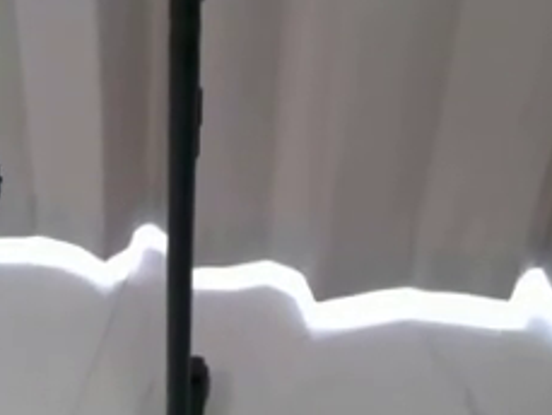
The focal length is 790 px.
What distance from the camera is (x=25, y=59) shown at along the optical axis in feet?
3.591

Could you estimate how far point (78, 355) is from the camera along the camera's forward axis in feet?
3.512

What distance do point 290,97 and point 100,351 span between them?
0.447 metres

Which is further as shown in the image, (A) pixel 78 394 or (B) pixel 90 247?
(B) pixel 90 247

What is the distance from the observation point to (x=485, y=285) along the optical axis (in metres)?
1.252

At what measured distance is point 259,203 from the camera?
4.035ft

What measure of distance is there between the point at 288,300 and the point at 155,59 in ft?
1.356

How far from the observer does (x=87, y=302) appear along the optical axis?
1152 millimetres

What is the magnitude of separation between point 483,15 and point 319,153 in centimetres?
29.9

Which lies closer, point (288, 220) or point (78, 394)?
point (78, 394)

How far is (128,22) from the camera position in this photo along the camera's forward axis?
107.0 cm

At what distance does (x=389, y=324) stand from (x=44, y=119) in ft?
1.965

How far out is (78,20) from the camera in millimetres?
1049

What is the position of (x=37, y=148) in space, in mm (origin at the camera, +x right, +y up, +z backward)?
(-368, 90, -1179)

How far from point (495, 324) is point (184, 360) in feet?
1.941

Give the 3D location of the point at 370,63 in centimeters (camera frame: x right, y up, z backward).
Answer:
(12.6, 19.7, -108.1)

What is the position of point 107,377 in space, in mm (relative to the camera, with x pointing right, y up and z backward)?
(-229, -229, -1049)

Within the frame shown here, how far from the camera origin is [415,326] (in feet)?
3.903

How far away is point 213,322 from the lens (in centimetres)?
115.4

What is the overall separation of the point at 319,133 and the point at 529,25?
31.9 cm
